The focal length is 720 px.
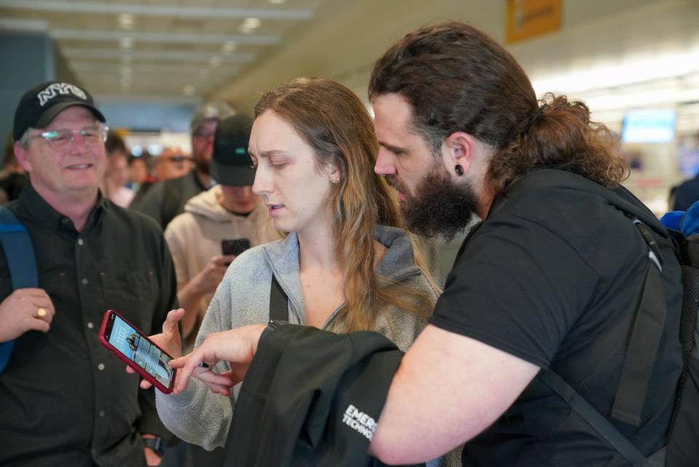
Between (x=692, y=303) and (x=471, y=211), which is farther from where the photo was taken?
(x=471, y=211)

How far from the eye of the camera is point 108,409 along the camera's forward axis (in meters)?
2.48

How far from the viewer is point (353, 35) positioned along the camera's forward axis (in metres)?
14.5

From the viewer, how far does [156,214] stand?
413 centimetres

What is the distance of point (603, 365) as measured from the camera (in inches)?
54.3

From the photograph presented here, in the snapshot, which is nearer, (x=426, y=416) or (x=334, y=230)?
(x=426, y=416)

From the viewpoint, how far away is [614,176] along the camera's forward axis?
159 cm

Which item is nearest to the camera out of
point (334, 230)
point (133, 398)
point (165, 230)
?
point (334, 230)

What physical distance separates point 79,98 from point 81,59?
60.4ft

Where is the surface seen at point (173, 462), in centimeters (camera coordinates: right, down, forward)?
(-66, 87, 270)

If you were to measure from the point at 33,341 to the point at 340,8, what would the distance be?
466 inches

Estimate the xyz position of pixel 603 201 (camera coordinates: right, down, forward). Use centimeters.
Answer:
(50, -6, 142)

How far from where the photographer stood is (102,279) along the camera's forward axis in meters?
2.61

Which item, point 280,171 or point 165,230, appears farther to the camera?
point 165,230

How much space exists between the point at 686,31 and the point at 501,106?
5972 mm

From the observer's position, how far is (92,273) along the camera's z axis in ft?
8.51

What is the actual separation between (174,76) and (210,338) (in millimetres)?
23043

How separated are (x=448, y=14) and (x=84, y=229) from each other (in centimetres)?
890

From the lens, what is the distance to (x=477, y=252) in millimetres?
1351

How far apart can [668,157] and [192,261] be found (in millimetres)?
5484

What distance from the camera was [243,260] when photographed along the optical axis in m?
2.08

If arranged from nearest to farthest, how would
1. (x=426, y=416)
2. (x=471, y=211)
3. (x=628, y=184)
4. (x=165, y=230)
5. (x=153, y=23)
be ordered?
(x=426, y=416) < (x=471, y=211) < (x=165, y=230) < (x=628, y=184) < (x=153, y=23)

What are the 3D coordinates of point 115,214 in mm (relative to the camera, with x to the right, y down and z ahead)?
(-912, -72, 2787)
